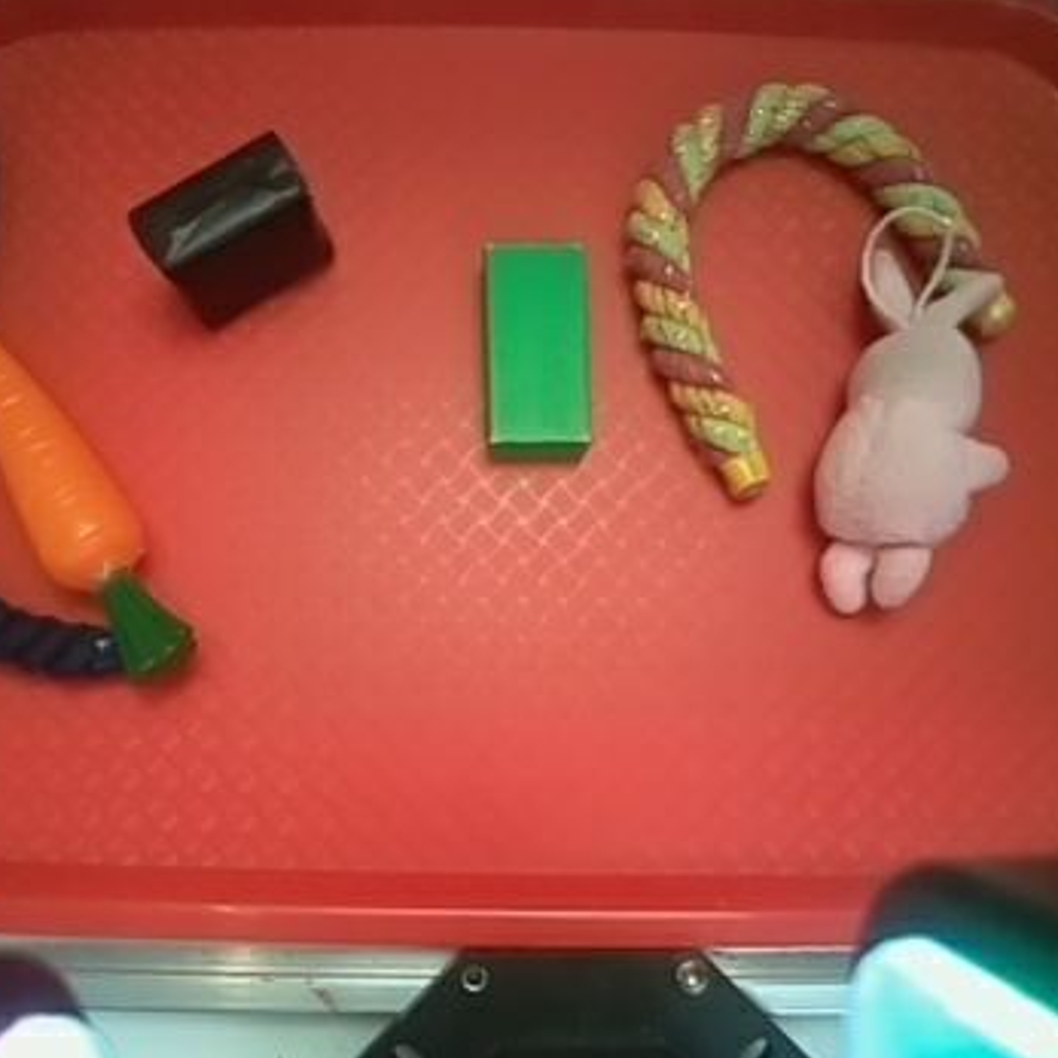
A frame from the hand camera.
Q: the green block @ x=538, y=352 how wide
A) 0.7cm B) 1.5cm C) 2.9cm
A: C
Q: How long is the green block @ x=538, y=352 physically?
A) 2.9cm B) 6.1cm C) 1.4cm D) 12.9cm
A: B
Q: How far is the red tray @ x=486, y=800 from the black block @ x=233, y=230?
A) 61.6cm B) 32.2cm C) 117.7cm D) 16.9cm
A: D
Q: What distance separates the black block @ x=233, y=230 from the camera?
A) 26.1cm B) 57.3cm
A: A
